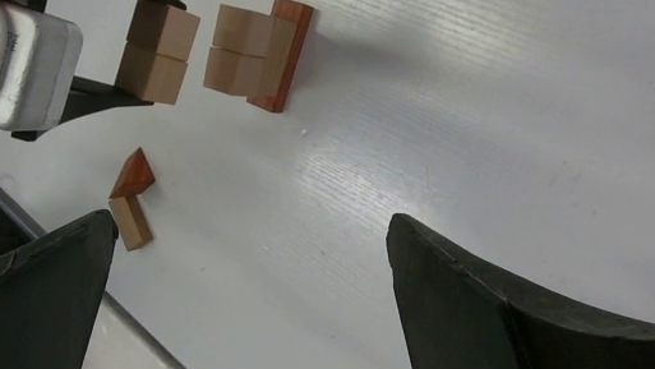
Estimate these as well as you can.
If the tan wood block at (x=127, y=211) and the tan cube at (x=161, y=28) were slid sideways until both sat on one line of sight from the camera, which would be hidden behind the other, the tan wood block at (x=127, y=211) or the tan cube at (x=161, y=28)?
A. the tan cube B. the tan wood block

B

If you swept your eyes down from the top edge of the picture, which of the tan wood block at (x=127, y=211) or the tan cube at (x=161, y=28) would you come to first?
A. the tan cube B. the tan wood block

A

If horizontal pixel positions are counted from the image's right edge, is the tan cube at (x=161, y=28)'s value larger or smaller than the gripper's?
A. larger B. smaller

A

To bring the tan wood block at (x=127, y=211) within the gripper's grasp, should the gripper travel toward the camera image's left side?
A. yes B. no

A

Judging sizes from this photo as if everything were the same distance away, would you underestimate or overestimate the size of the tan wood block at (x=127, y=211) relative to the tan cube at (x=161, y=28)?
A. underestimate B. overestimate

A

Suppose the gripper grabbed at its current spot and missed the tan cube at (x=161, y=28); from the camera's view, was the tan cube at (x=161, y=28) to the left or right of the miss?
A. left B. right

A

